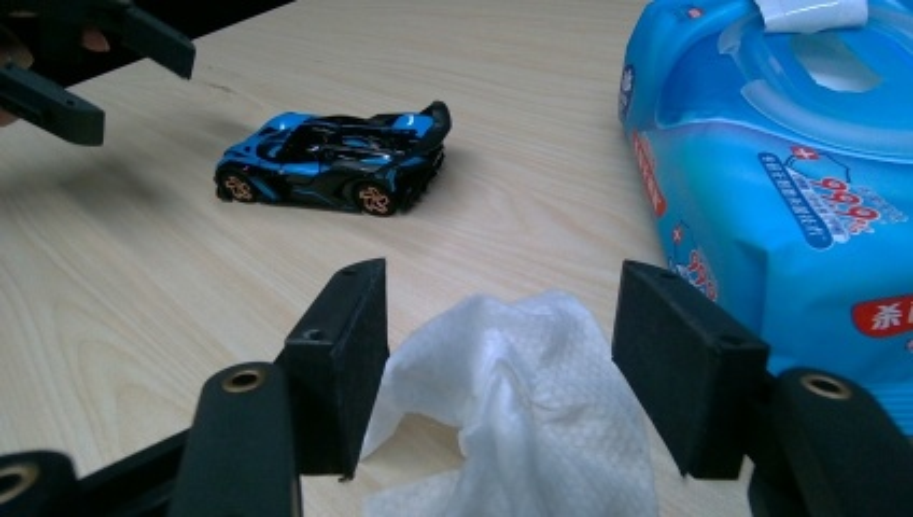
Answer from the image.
Which way, rightward or leftward in the camera's view, must the blue wipes pack be slid to knock into the wipe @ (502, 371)?
A: leftward
B: rightward
=> A
Which of the wipe or the car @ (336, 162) leaves more empty space between itself and the bottom of the image?
A: the wipe
B: the car
=> B
Hit the blue wipes pack from its right side, as seen in the image: would it move toward the picture's middle?
A: no
B: yes
=> B
Would `dist(the blue wipes pack) > dist(the car)` evaluate to true, with dist measured from the camera?
A: no
B: yes
=> A
To crop this photo so the car stays in but the wipe is cut off, which side should I trim from, left or right?
A: left
B: right
=> B
Suppose the wipe and the car traded spots. Would the wipe then be nearer the camera than the car?
A: yes
B: no
=> B
